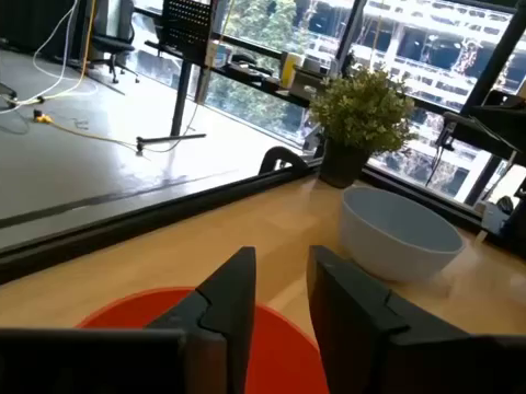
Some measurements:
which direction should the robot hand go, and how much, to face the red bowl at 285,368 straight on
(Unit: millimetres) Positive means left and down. -11, +113
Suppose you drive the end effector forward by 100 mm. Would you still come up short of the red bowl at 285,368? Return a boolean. False
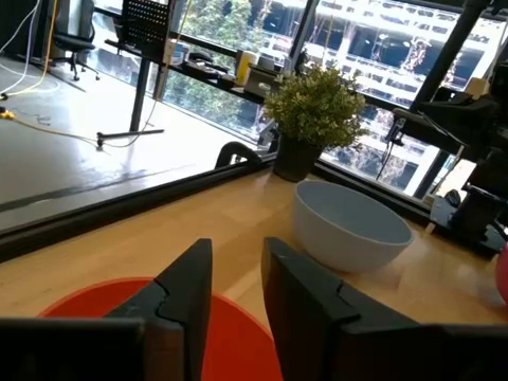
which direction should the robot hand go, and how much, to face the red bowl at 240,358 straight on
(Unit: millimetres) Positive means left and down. -11, +115
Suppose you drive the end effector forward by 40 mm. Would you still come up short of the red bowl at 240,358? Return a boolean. True
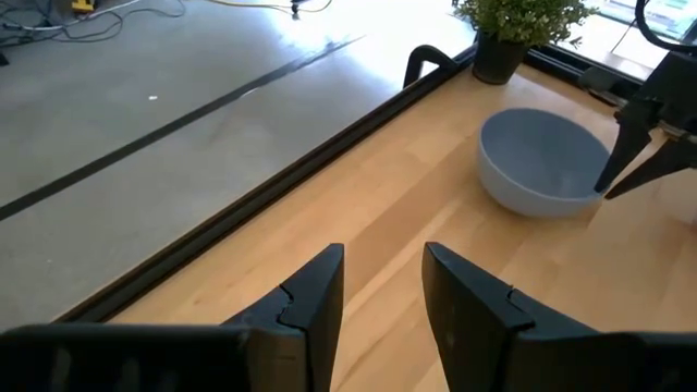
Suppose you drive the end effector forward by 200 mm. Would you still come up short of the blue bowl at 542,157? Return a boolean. True
